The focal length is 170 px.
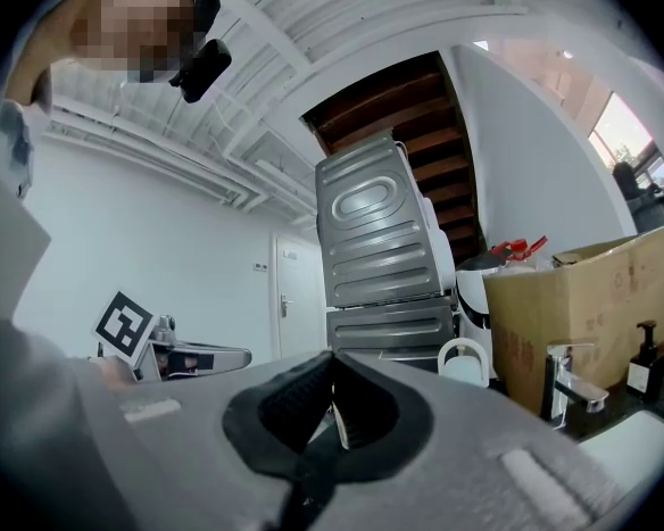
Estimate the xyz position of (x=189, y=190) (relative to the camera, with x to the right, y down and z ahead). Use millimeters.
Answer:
(-1607, -848, 1513)

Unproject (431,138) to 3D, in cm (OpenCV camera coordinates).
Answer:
(90.1, -115.4, 121.5)

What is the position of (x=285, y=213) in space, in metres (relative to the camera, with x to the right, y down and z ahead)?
(-0.765, -0.873, 2.736)

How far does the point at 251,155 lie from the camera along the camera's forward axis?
1.650 metres

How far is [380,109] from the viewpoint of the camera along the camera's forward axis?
3.796ft

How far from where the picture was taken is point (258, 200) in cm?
199.0

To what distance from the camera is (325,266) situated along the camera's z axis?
79.4cm

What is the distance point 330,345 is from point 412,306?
15.33 inches

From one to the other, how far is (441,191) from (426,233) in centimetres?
143.2

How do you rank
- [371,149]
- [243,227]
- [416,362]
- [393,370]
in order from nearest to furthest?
[393,370] → [416,362] → [371,149] → [243,227]

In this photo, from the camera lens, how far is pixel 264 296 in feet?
7.074

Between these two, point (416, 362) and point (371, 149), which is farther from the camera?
point (371, 149)

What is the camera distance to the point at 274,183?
180.5 cm

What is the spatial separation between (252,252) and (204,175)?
1095mm

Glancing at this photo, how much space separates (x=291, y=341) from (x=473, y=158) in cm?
308.8

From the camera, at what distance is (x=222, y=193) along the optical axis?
5.762 feet

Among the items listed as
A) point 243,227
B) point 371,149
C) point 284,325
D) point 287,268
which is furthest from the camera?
point 287,268

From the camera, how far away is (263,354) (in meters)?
1.931

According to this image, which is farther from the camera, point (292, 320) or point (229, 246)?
point (292, 320)

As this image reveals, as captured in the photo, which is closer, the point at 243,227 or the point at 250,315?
the point at 250,315

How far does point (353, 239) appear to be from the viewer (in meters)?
0.741

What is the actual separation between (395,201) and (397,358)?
0.617 m

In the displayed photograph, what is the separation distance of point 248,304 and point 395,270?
6.157 ft
